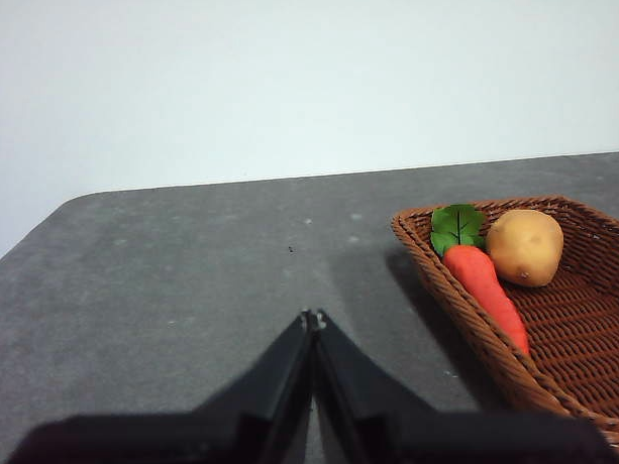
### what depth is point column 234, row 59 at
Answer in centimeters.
68.5 centimeters.

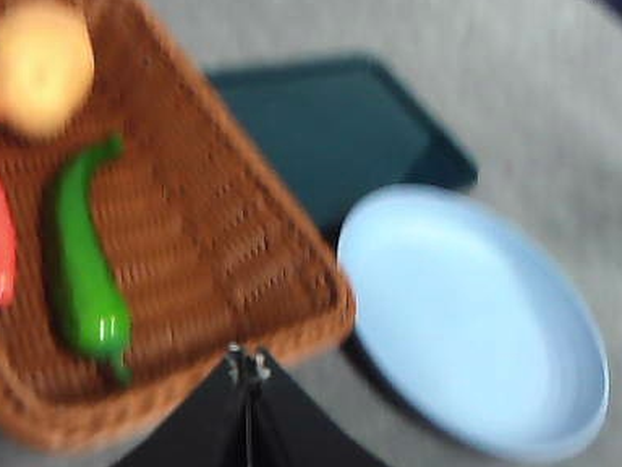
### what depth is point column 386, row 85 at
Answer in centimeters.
64.5 centimeters.

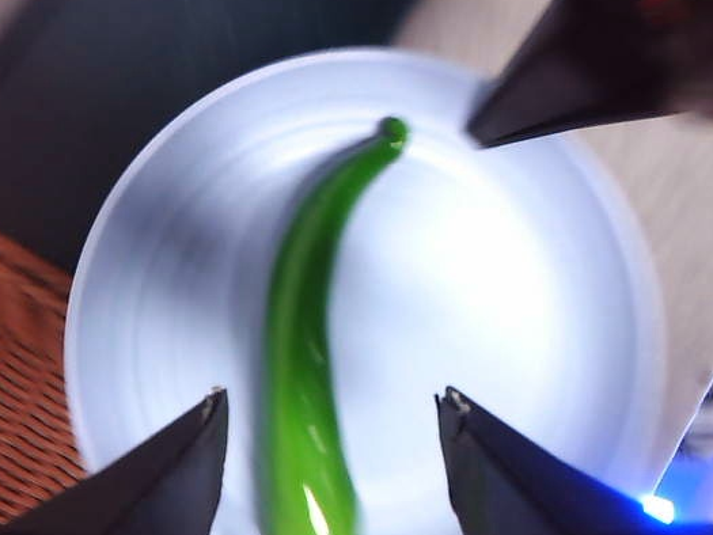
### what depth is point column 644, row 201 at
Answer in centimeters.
33.4 centimeters.

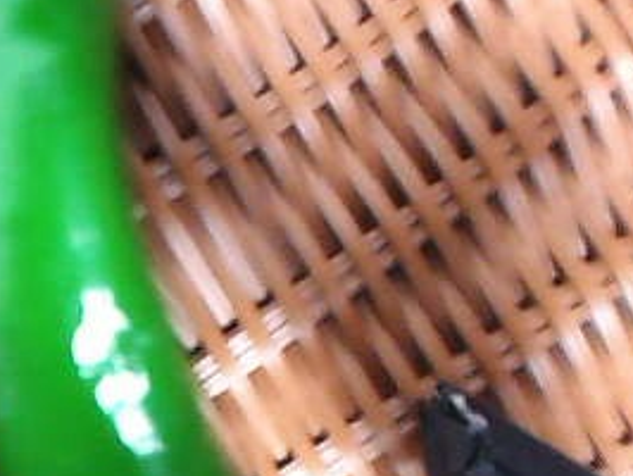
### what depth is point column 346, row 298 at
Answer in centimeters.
14.0 centimeters.

